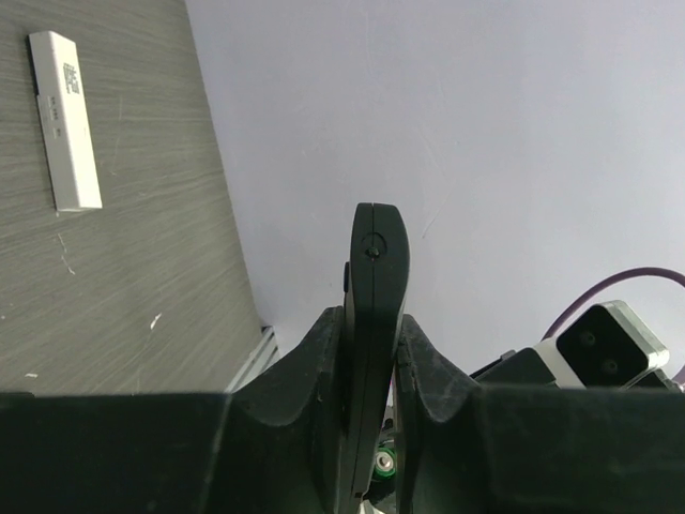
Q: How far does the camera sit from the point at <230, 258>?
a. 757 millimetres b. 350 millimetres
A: a.
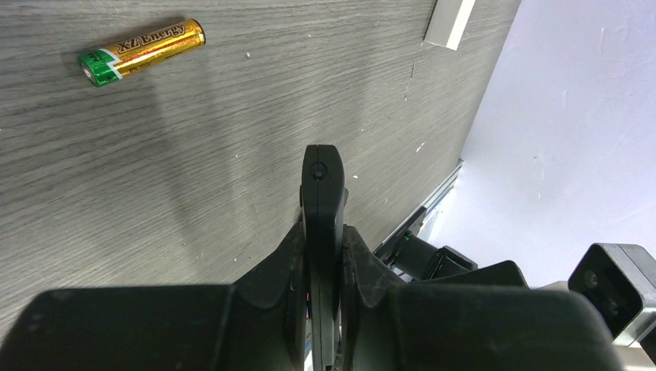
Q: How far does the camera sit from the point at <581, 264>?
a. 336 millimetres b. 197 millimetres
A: b.
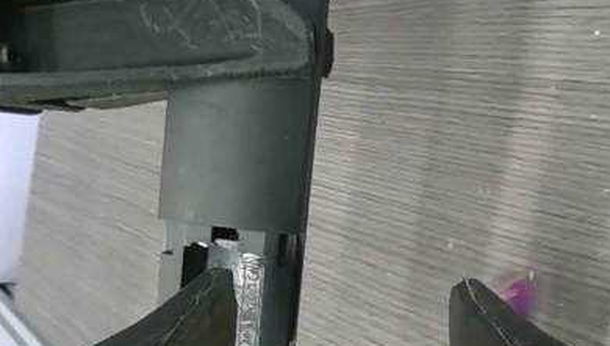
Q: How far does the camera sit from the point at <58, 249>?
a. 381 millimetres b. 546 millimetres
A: b.
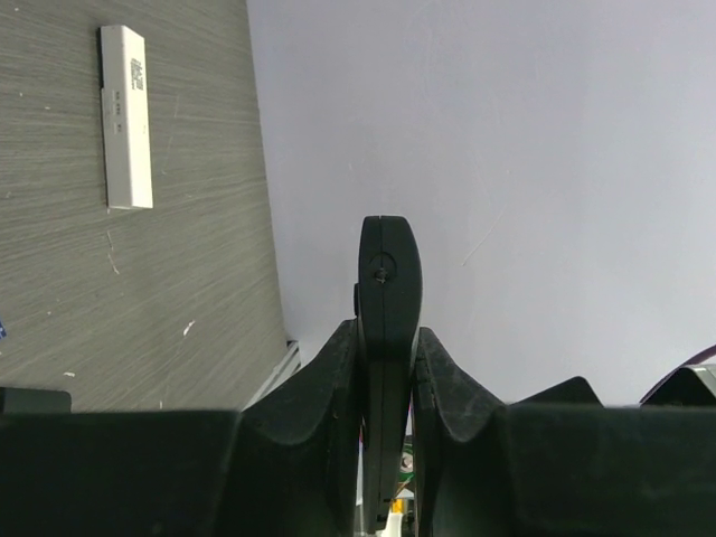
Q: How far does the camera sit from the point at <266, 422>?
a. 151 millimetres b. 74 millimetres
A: b.
